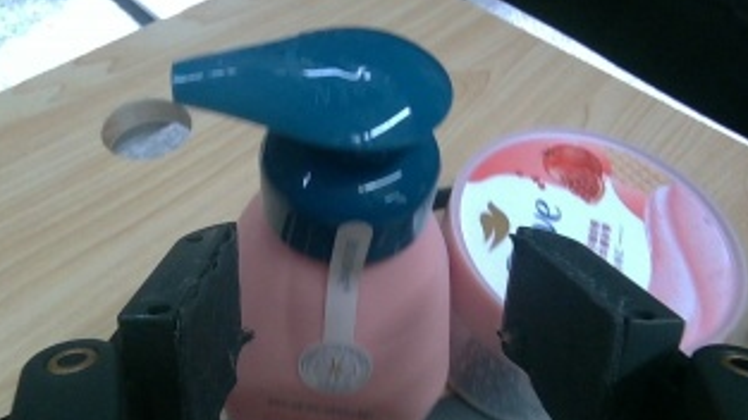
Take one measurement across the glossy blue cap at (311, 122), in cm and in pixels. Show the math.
Actual size: about 4.3 cm
Opposite edges: (311, 32), (311, 254)
Size in the image = 254 - 32 = 222 px
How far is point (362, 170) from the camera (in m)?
0.096
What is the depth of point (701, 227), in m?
0.172
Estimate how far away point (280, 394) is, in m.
0.136
